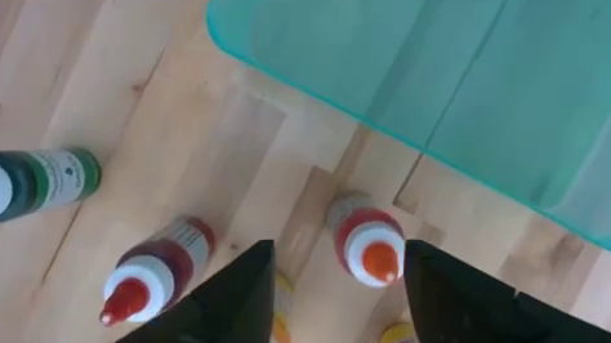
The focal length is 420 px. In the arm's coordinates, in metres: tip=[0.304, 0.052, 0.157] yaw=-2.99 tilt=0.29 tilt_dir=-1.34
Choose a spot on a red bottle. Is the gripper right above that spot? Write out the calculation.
Red bottle: pixel (151, 276)
Going straight down, the gripper lands at: (329, 202)
Gap right in the picture ≈ -0.081 m
Gap up in the picture ≈ -0.024 m
Picture right, in the arm's axes = (cos(yaw), sin(yaw)) = (cos(-2.99), sin(-2.99)) = (-0.989, -0.151)
Picture up, in the arm's axes = (-sin(yaw), cos(yaw)) = (0.151, -0.989)
Move = gap right × picture right + gap up × picture up = -0.081 × (-0.989, -0.151) + (-0.024) × (0.151, -0.989) = (0.076, 0.036) m
Goal = tip + move = (0.304, 0.052) + (0.076, 0.036) = (0.380, 0.088) m
Length of the move = √(0.076² + 0.036²) = 0.084 m
Lined up (within 0.02 m)? 0.084 ≥ 0.02, so no
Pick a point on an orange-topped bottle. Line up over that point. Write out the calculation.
Orange-topped bottle: pixel (369, 239)
Going straight down, the gripper lands at: (329, 202)
Gap right in the picture ≈ 0.015 m
Gap up in the picture ≈ -0.006 m
Picture right, in the arm's axes = (cos(yaw), sin(yaw)) = (cos(-2.99), sin(-2.99)) = (-0.989, -0.151)
Picture up, in the arm's axes = (-sin(yaw), cos(yaw)) = (0.151, -0.989)
Move = gap right × picture right + gap up × picture up = 0.015 × (-0.989, -0.151) + (-0.006) × (0.151, -0.989) = (-0.016, 0.004) m
Goal = tip + move = (0.304, 0.052) + (-0.016, 0.004) = (0.288, 0.056) m
Length of the move = √((-0.016)² + 0.004²) = 0.016 m
Lined up to begin with (within 0.02 m)? 0.016 < 0.02, so yes
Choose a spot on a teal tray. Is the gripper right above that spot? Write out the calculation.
Teal tray: pixel (535, 66)
Going straight down, the gripper lands at: (329, 202)
Gap right in the picture ≈ 0.132 m
Gap up in the picture ≈ 0.089 m
Picture right, in the arm's axes = (cos(yaw), sin(yaw)) = (cos(-2.99), sin(-2.99)) = (-0.989, -0.151)
Picture up, in the arm's axes = (-sin(yaw), cos(yaw)) = (0.151, -0.989)
Move = gap right × picture right + gap up × picture up = 0.132 × (-0.989, -0.151) + 0.089 × (0.151, -0.989) = (-0.117, -0.108) m
Goal = tip + move = (0.304, 0.052) + (-0.117, -0.108) = (0.187, -0.056) m
Length of the move = √((-0.117)² + (-0.108)²) = 0.159 m
Lined up (within 0.02 m)? 0.159 ≥ 0.02, so no
